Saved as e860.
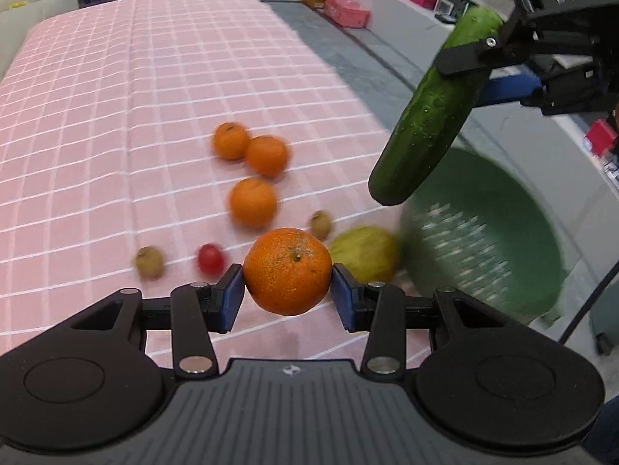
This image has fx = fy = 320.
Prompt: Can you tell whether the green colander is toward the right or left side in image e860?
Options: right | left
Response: right

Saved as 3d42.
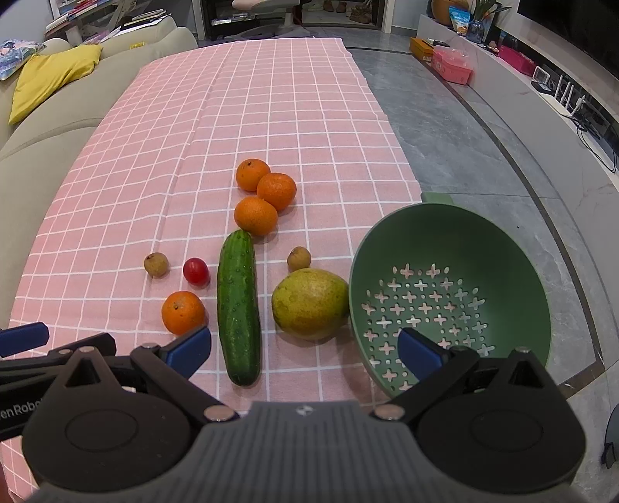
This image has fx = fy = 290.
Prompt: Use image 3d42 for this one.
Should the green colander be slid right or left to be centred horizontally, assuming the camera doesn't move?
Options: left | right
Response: left

